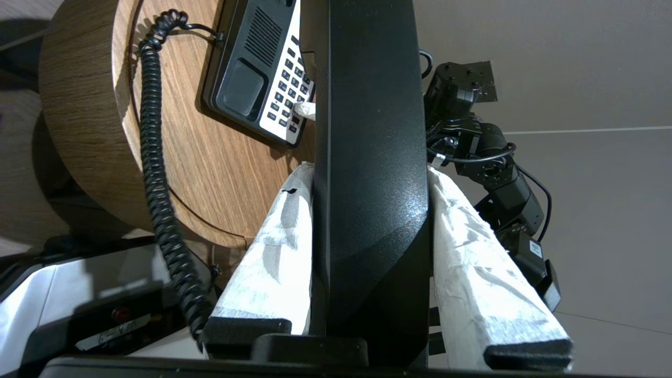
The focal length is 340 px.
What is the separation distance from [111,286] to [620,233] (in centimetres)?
106.9

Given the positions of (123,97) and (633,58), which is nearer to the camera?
(123,97)

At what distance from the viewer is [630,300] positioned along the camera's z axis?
758 mm

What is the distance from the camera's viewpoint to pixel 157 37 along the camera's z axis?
316 mm

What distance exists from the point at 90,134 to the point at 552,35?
2.547 feet

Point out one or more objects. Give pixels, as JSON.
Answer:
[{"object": "phone handset", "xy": [367, 173]}]

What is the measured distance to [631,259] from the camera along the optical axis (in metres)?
0.768

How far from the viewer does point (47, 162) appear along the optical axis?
0.746 m

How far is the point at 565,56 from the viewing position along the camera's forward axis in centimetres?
70.4

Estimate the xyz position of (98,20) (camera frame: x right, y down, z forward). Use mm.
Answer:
(-213, -155, 303)

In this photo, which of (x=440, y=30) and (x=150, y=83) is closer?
(x=150, y=83)

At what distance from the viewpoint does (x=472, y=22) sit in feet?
2.161

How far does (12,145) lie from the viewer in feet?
2.288

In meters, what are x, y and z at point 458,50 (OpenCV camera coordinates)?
(0.261, -0.307, 0.729)

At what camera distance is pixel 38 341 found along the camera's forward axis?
0.502 meters

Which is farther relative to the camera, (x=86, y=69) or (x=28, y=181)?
(x=28, y=181)

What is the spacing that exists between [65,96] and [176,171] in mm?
122

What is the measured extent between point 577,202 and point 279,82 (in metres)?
0.802
